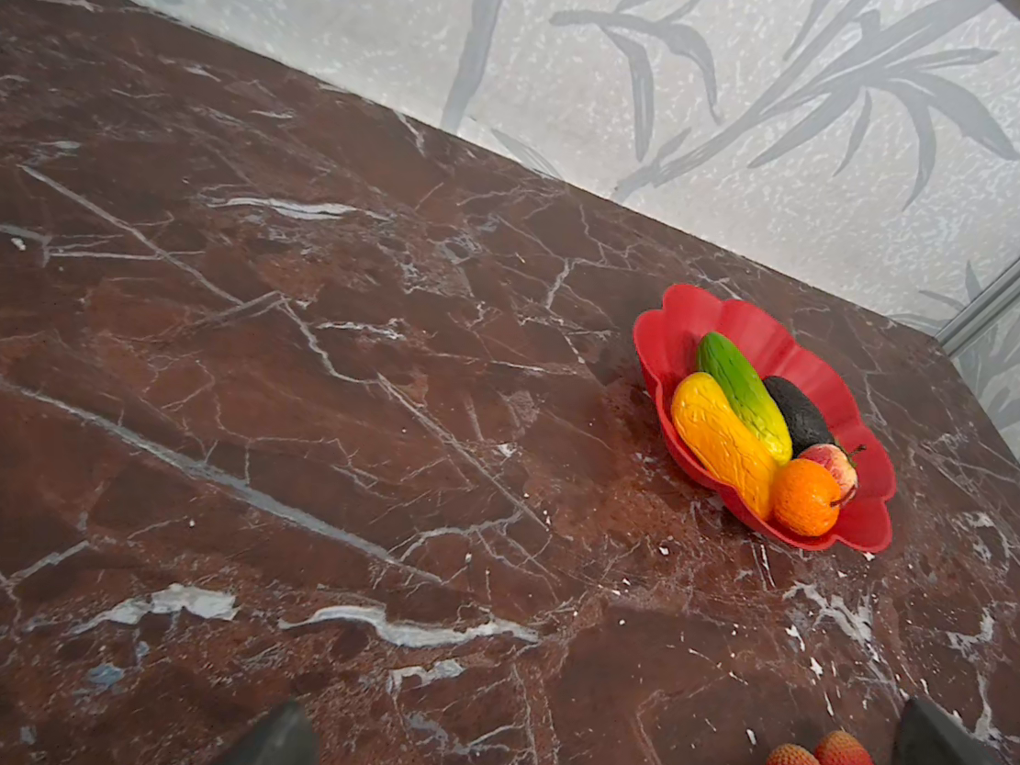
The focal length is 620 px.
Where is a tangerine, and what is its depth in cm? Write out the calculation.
Pixel: (804, 489)
Edge pixels: (771, 491), (839, 504)
Apparent size = sqrt((839 - 771)**2 + (504 - 491)**2) = 69 px
Physical size ~ 4.5 cm
Depth = focal length * physical size / apparent size = 620 * 4.5 / 69 = 40.4 cm
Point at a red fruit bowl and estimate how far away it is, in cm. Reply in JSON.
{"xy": [670, 328], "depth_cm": 53.1}
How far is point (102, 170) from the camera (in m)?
0.39
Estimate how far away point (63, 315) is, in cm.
31.6
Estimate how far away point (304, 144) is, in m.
0.50
